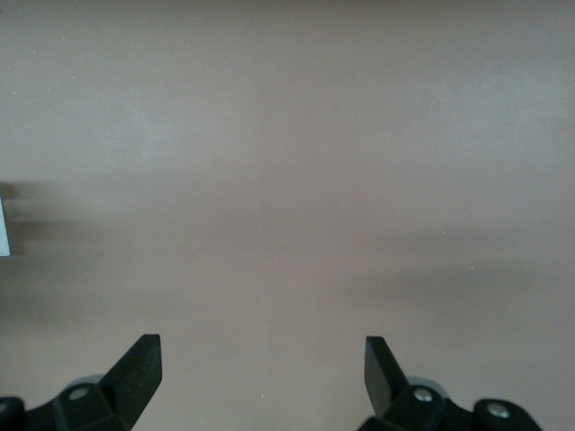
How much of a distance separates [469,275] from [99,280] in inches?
24.55

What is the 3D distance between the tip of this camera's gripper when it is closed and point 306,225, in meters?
0.41

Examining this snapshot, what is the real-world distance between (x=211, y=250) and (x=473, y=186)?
438 millimetres

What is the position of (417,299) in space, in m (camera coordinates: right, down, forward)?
(0.214, 0.139, 0.583)

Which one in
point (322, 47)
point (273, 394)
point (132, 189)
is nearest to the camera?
point (322, 47)

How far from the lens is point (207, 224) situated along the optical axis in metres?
0.57

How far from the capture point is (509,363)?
0.59m

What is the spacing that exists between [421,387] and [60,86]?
64.9 cm

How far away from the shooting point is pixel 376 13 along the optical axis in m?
0.52

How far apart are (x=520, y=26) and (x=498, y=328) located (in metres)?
0.48

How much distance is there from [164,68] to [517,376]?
0.78 meters

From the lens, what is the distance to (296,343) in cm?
59.7

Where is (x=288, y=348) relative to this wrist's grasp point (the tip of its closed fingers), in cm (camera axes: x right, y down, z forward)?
(0.9, 16.8, 43.5)

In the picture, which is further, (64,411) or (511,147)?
(511,147)

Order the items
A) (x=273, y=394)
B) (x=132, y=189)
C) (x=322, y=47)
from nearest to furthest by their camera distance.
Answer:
(x=322, y=47) → (x=132, y=189) → (x=273, y=394)

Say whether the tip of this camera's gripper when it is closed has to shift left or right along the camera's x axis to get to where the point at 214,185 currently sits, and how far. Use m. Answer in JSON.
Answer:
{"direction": "left", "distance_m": 0.111}

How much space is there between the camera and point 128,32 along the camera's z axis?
0.53 m

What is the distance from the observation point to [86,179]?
564mm

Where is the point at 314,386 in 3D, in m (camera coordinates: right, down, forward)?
(0.042, 0.298, 0.608)

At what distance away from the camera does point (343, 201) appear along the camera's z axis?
1.845 feet

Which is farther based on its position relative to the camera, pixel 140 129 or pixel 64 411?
pixel 140 129

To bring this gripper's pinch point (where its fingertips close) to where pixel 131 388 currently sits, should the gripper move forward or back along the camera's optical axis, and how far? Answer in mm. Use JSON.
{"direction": "back", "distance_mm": 42}

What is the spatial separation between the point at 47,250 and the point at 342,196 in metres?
0.50

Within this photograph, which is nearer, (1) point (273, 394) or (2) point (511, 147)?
(2) point (511, 147)

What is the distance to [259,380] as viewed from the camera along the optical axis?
0.61m

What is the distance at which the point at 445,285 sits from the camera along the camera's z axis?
57.9 centimetres

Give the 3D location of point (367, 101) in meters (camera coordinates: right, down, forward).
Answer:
(0.120, -0.179, 0.540)
